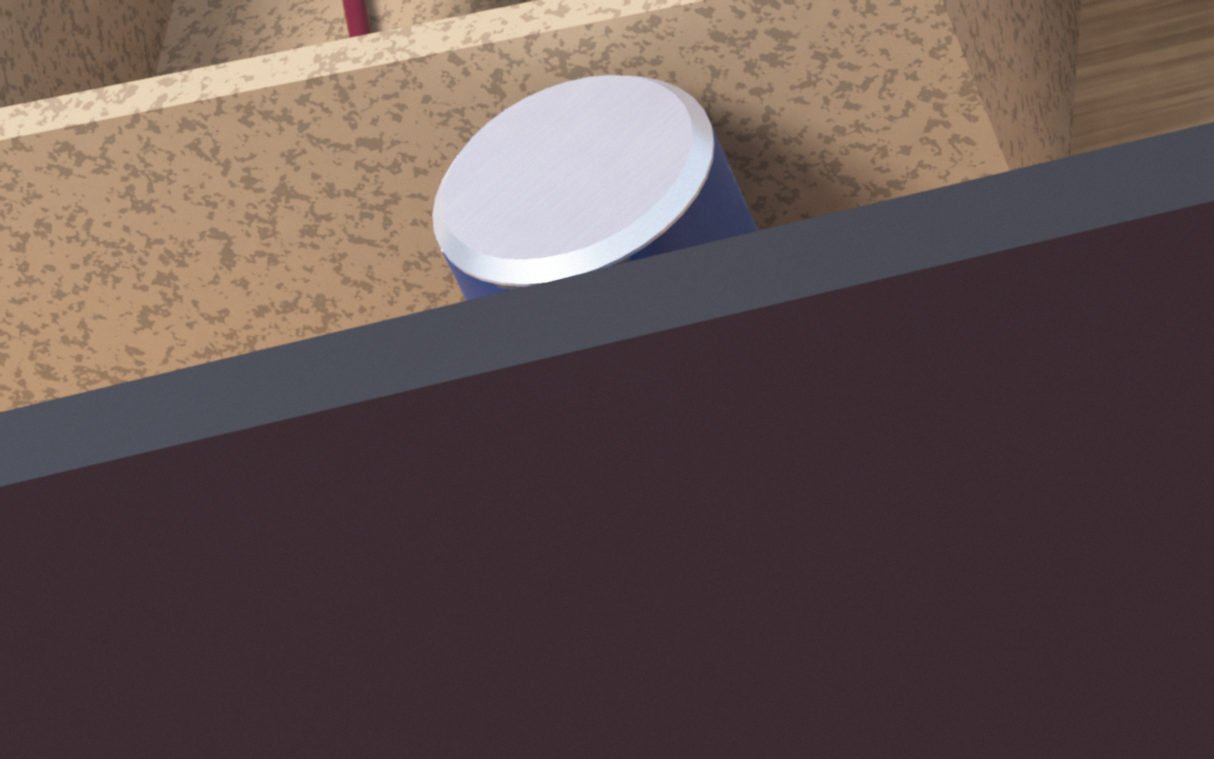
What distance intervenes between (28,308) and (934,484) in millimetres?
556

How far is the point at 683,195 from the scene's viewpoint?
135.9 centimetres

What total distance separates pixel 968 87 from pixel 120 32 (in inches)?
12.96

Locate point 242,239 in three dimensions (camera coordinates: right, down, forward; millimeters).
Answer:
(-96, -37, 1466)

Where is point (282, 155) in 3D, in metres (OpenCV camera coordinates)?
(-0.084, -0.058, 1.443)

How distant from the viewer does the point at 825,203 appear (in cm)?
143.5

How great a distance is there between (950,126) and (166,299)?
22.2cm

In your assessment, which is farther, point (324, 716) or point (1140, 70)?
point (1140, 70)

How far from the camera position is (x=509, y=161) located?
1387mm

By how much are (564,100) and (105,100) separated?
0.425 feet

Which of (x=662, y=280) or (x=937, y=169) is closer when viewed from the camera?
(x=662, y=280)

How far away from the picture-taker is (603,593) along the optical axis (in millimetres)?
1002

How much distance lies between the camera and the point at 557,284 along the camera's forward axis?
3.202 feet

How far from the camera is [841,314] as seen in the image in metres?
0.954

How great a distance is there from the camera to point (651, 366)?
0.963 m

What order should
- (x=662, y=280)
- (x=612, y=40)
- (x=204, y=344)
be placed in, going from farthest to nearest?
1. (x=204, y=344)
2. (x=612, y=40)
3. (x=662, y=280)

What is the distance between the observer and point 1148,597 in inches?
39.30

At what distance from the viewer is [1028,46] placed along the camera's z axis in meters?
1.464

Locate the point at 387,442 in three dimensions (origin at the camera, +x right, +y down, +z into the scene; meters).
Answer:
(-0.039, 0.011, 0.978)

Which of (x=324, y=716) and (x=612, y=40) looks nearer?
(x=324, y=716)

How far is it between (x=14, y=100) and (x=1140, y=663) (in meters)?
0.614

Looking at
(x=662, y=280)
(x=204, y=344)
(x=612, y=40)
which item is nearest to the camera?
(x=662, y=280)

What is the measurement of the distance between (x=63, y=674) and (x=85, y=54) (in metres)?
0.603
